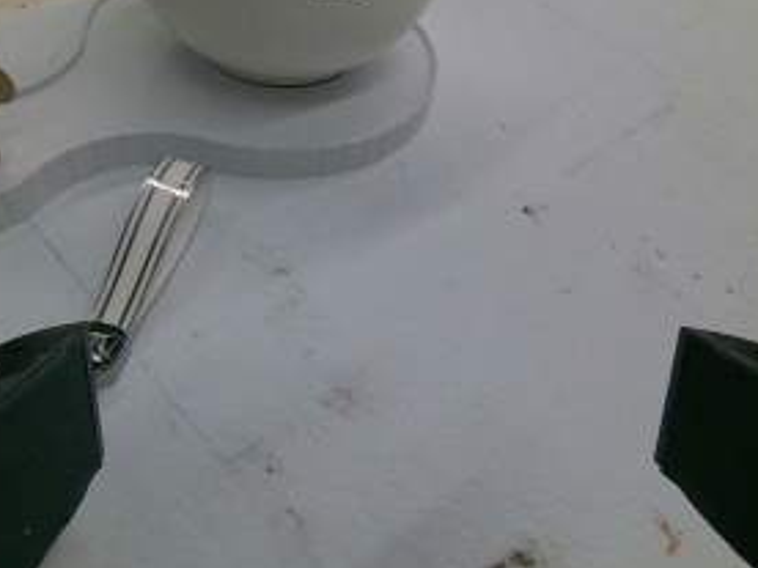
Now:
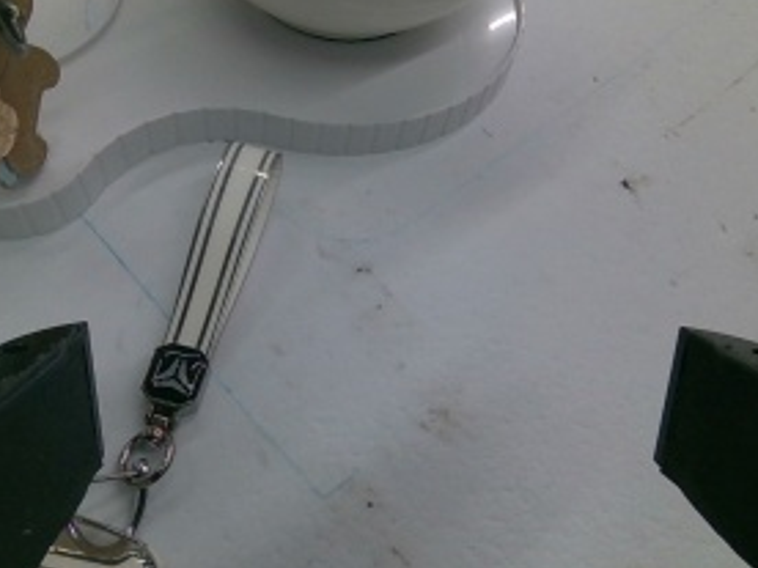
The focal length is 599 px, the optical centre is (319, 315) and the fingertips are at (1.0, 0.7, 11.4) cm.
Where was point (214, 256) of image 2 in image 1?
[139, 250]
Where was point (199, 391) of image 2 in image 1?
[115, 364]
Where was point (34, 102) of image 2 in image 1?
out of view
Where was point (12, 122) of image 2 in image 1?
out of view
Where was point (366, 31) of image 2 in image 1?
[295, 75]
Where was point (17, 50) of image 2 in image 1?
out of view
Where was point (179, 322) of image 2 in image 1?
[103, 305]
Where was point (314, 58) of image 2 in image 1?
[249, 99]
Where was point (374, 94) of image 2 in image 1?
[299, 127]
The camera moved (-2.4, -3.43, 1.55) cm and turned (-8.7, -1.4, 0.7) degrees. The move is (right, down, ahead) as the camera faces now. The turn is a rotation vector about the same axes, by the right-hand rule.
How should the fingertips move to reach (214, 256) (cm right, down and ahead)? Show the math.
Same point in image 1: (139, 250)
Lens distortion: small
With the camera's turn undone = (139, 250) rotated by (8.7, 1.4, -0.7) degrees = (149, 159)
Parallax in y = 159 - 256 = -97 px
Pixels from centre = 159 - 315 = -156 px
Depth = (focal length · move down - pixels from centre · move ahead) / parallax = (599 · (-3.43) - (-156) · 1.55) / (-97) = (-2054.57 - (-241.8)) / (-97) = -1812.77 / (-97) = 18.7 cm
Right of the camera = (x - centre x) · depth / focal length = (214 - 319) · 18.7 / 599 = -3.3 cm
Down from the camera = (y - centre y) · depth / focal length = (256 - 315) · 18.7 / 599 = -1.8 cm
Offset = (right, down, depth) - fingertips = (-3.3, -1.8, 18.7) - (1.0, 0.7, 11.4) = (-4.3, -2.5, 7.3) cm
Between the fingers? no
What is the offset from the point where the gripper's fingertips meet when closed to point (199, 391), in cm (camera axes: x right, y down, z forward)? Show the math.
Same point in image 1: (115, 364)
Lens distortion: small
With the camera's turn undone = (115, 364) rotated by (8.7, 1.4, -0.7) degrees = (132, 275)
Parallax in y = 275 - 391 = -116 px
Pixels from centre = 275 - 315 = -40 px
Depth = (focal length · move down - pixels from centre · move ahead) / parallax = (599 · (-3.43) - (-40) · 1.55) / (-116) = (-2054.57 - (-62)) / (-116) = -1992.57 / (-116) = 17.2 cm
Right of the camera = (x - centre x) · depth / focal length = (199 - 319) · 17.2 / 599 = -3.4 cm
Down from the camera = (y - centre y) · depth / focal length = (391 - 315) · 17.2 / 599 = 2.2 cm
Offset = (right, down, depth) - fingertips = (-3.4, 2.2, 17.2) - (1.0, 0.7, 11.4) = (-4.4, 1.5, 5.8) cm
Between the fingers? no
